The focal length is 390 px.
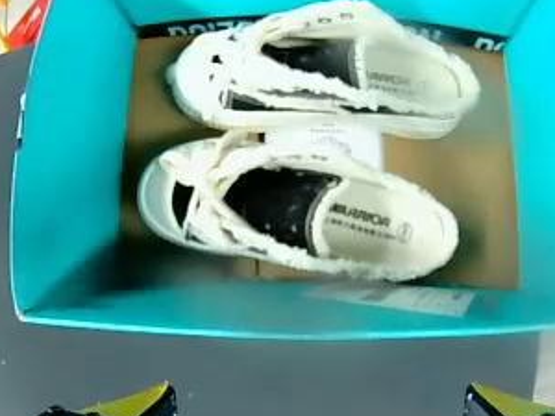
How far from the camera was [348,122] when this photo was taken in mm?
338

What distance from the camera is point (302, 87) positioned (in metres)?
0.269

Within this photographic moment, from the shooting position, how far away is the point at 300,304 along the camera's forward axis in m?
0.240

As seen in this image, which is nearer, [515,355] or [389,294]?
[389,294]

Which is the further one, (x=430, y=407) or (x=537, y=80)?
(x=430, y=407)

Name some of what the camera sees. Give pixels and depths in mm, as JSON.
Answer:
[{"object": "teal shoebox", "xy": [49, 171], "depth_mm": 250}]

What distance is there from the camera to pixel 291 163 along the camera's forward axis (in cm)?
28.4

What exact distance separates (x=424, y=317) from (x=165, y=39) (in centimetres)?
35.7

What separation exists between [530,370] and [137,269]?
0.403 meters

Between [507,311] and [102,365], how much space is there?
37.5 cm

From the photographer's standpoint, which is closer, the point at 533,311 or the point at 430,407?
the point at 533,311

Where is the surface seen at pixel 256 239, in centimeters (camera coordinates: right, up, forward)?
(-1.4, -2.0, 24.8)

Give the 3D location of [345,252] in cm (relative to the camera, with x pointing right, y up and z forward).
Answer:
(5.2, -3.4, 30.0)

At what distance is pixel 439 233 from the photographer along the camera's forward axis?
291mm

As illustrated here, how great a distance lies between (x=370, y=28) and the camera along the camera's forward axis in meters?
0.272

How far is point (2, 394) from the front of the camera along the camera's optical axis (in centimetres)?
36.8

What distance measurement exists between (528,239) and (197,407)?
0.352 metres

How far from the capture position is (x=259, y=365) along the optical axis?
1.112ft
